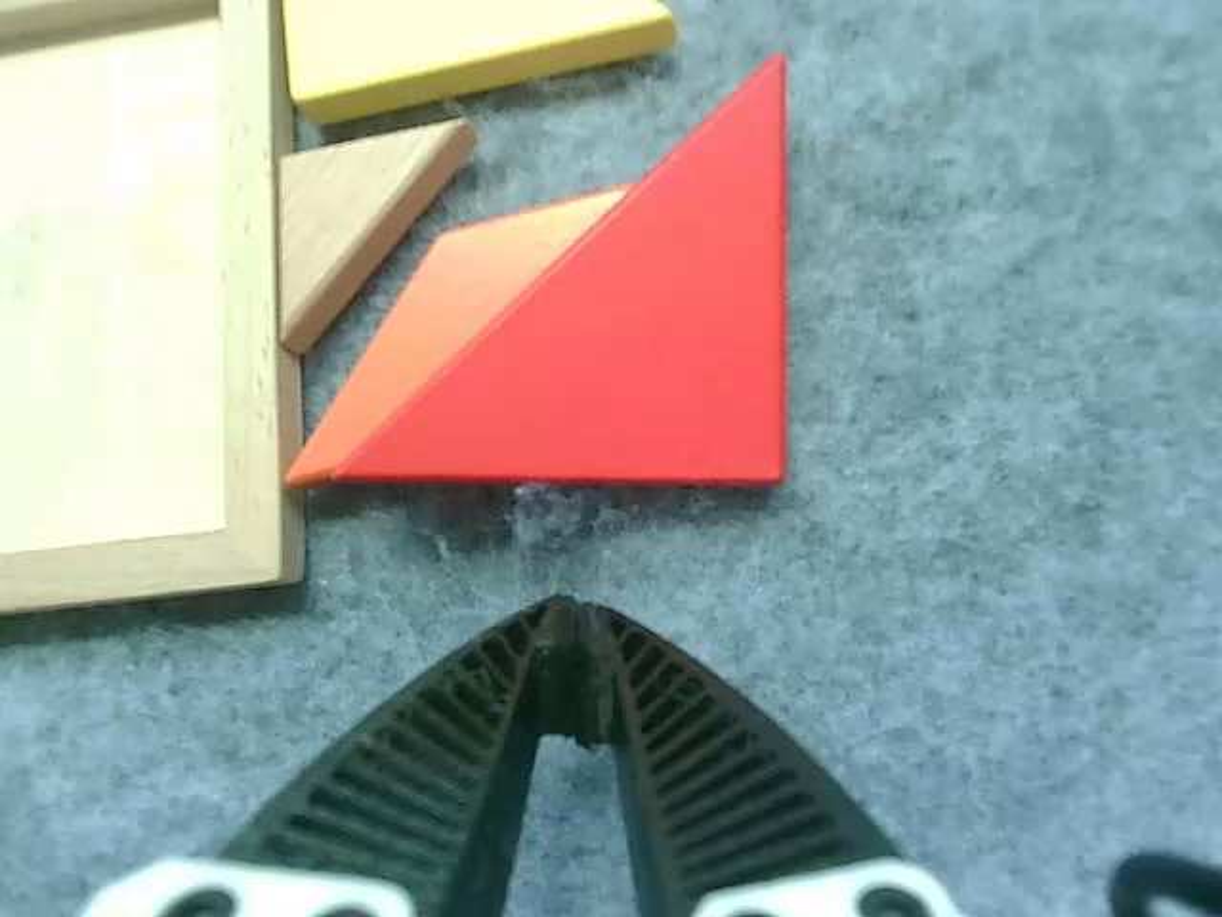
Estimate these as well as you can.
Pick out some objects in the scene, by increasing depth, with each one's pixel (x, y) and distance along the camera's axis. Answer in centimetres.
- wooden triangle block: [636, 335], 12.6 cm
- orange block: [470, 274], 13.7 cm
- wooden triangle block: [344, 207], 14.3 cm
- wooden tray: [149, 394], 14.7 cm
- yellow block: [346, 58], 14.7 cm

